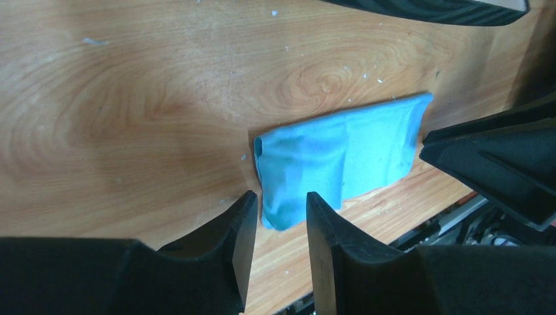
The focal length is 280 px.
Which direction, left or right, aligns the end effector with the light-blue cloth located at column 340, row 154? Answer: That's right.
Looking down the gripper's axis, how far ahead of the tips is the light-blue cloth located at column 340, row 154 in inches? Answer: I'd say 1.3 in.
